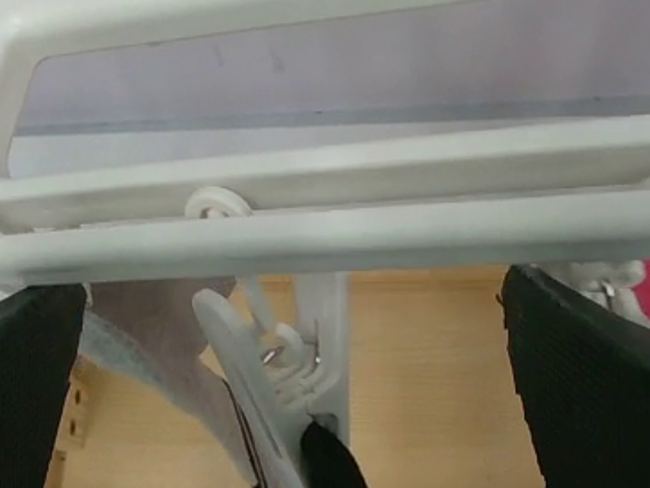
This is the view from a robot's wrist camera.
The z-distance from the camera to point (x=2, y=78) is 0.141 metres.
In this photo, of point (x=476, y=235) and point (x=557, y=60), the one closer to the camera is point (x=476, y=235).
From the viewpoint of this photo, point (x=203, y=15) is 0.134 metres away.
